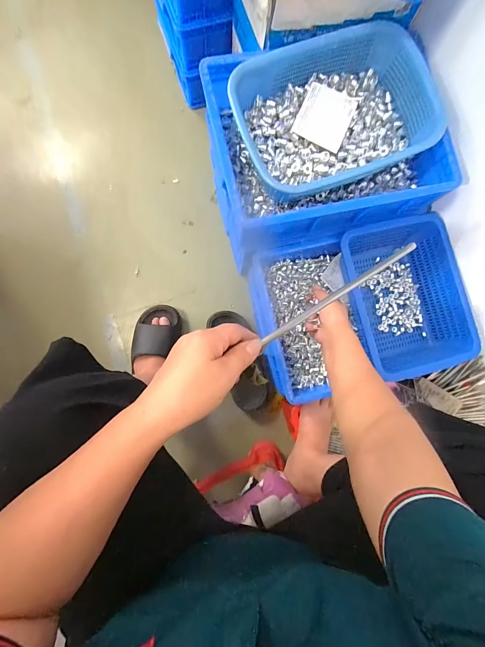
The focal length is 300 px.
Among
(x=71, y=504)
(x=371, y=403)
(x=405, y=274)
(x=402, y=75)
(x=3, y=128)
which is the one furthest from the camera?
(x=3, y=128)

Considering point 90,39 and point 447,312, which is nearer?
point 447,312

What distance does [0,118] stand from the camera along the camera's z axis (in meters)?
0.757

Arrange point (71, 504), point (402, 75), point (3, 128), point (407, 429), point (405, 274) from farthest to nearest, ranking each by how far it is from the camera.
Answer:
point (3, 128) > point (405, 274) > point (402, 75) > point (407, 429) > point (71, 504)

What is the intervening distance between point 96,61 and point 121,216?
0.441m

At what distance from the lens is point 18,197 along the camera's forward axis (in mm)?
762

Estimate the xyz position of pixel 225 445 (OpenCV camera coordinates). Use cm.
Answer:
(-4.6, 32.0, 77.9)

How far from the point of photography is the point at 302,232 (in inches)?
23.01

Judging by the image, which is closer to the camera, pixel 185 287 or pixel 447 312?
pixel 447 312

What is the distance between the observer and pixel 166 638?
19.3cm

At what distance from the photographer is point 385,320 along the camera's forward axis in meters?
0.674

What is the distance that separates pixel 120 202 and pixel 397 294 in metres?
0.733

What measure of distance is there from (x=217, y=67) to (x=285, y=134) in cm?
15.9

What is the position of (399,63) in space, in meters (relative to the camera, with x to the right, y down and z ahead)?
(0.288, -0.476, 0.542)

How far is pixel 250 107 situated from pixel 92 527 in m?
0.655

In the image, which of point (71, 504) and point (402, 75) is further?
point (402, 75)

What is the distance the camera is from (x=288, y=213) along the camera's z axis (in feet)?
1.619

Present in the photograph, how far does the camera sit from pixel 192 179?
2.678 feet

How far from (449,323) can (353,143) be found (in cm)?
41.7

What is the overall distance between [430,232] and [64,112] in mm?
959

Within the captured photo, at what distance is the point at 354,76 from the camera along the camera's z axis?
22.08 inches

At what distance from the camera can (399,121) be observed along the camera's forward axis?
1.854 ft

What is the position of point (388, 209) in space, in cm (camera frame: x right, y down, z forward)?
(29.2, -22.7, 59.1)
